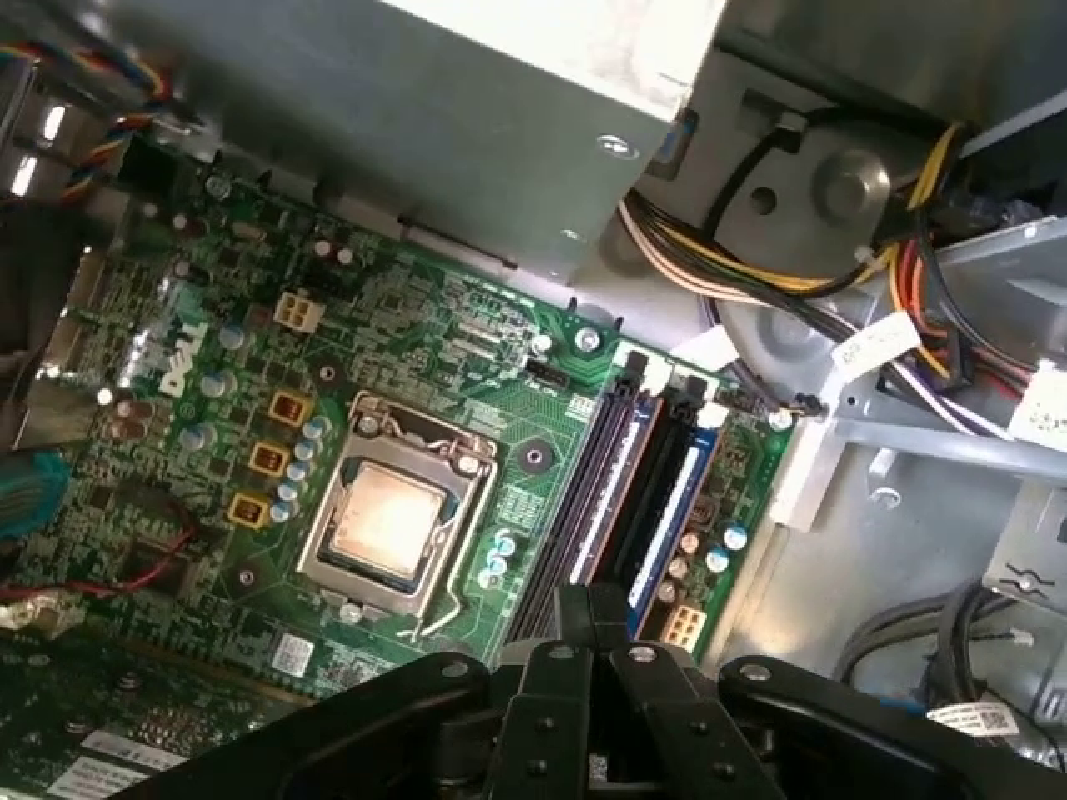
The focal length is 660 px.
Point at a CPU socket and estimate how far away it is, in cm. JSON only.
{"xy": [412, 479], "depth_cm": 21.9}
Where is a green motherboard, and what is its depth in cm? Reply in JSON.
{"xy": [279, 359], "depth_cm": 22.0}
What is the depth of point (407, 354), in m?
0.222
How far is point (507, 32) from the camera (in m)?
0.079
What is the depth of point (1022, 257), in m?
0.159
